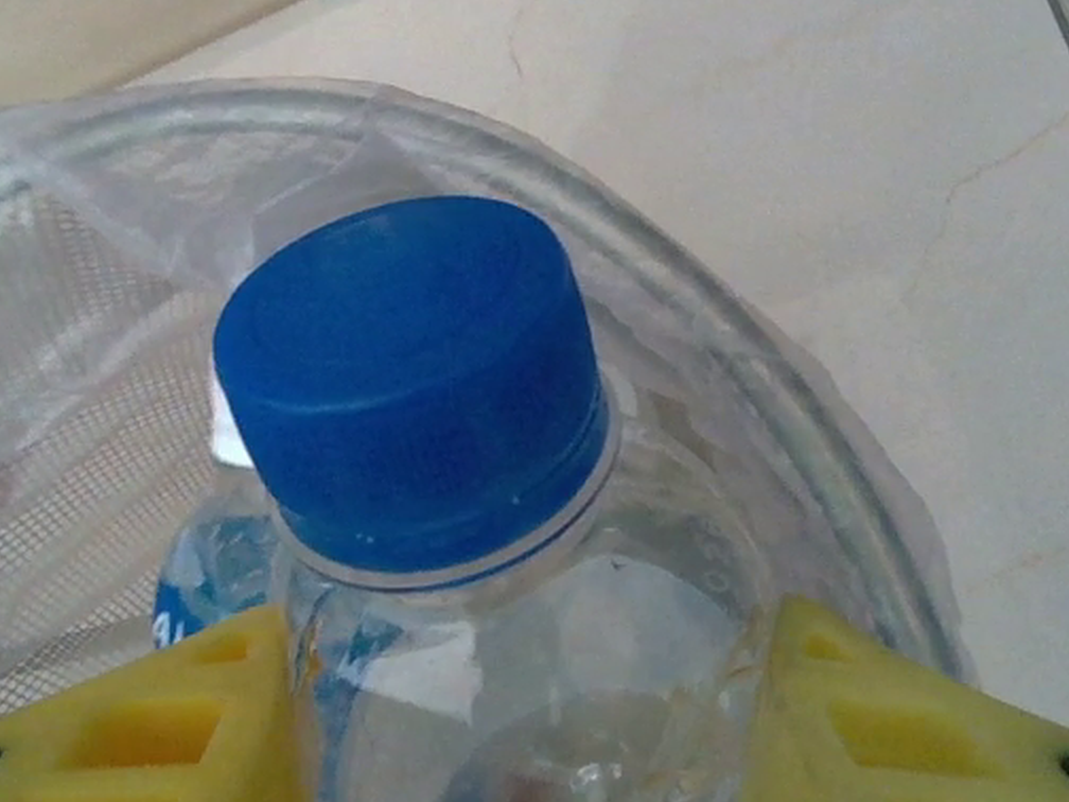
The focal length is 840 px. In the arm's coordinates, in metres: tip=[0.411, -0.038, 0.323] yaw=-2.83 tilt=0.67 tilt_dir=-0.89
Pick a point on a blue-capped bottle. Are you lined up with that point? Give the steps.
Blue-capped bottle: at (412, 382)
Spot straight below the gripper: (525, 658)
Gap right in the picture ≈ -0.004 m
Gap up in the picture ≈ 0.029 m
Picture right, in the arm's axes = (cos(yaw), sin(yaw)) = (cos(-2.83), sin(-2.83)) = (-0.952, -0.307)
Picture up, in the arm's axes = (-sin(yaw), cos(yaw)) = (0.307, -0.952)
Move = gap right × picture right + gap up × picture up = -0.004 × (-0.952, -0.307) + 0.029 × (0.307, -0.952) = (0.013, -0.026) m
New position = tip + move = (0.411, -0.038) + (0.013, -0.026) = (0.424, -0.064) m
Length of the move = √(0.013² + (-0.026)²) = 0.029 m
Lined up (within 0.02 m)? 0.029 ≥ 0.02, so no
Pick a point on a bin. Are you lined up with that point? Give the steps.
Bin: at (30, 340)
Spot straight below the gripper: (525, 658)
Gap right in the picture ≈ -0.146 m
Gap up in the picture ≈ 0.054 m
Picture right, in the arm's axes = (cos(yaw), sin(yaw)) = (cos(-2.83), sin(-2.83)) = (-0.952, -0.307)
Picture up, in the arm's axes = (-sin(yaw), cos(yaw)) = (0.307, -0.952)
Move = gap right × picture right + gap up × picture up = -0.146 × (-0.952, -0.307) + 0.054 × (0.307, -0.952) = (0.156, -0.007) m
New position = tip + move = (0.411, -0.038) + (0.156, -0.007) = (0.567, -0.045) m
Length of the move = √(0.156² + (-0.007)²) = 0.156 m
Lined up (within 0.02 m)? 0.156 ≥ 0.02, so no
